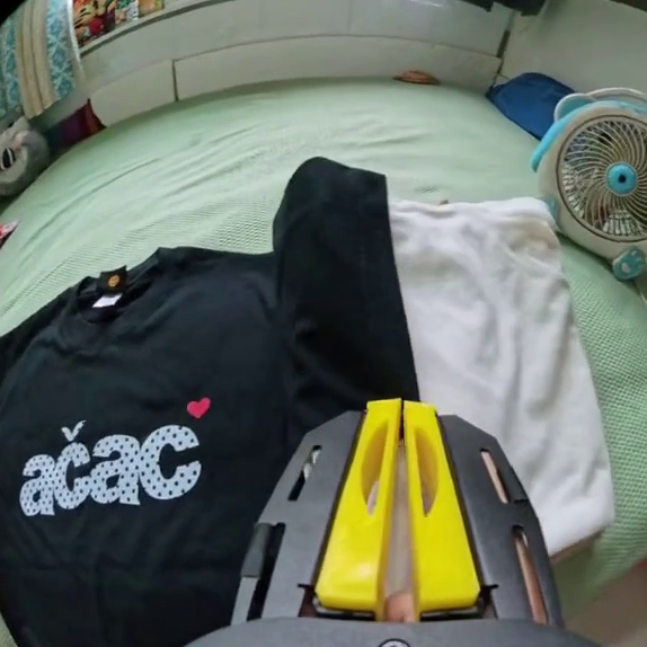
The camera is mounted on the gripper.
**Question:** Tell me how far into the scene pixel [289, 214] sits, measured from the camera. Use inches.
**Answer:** Measured from the camera, pixel [289, 214] is 11.3 inches away.

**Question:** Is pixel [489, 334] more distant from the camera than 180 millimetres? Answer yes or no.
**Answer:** Yes

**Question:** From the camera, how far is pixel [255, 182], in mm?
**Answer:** The distance from the camera to pixel [255, 182] is 628 millimetres.

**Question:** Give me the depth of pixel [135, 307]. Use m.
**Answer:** Pixel [135, 307] lies at roughly 0.444 metres from the camera.

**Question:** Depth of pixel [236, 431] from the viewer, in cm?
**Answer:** The distance between the lens and pixel [236, 431] is 32.2 centimetres.

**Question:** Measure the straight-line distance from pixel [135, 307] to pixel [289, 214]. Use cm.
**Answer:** Taking depth into account, pixel [135, 307] and pixel [289, 214] are 29.6 centimetres apart.

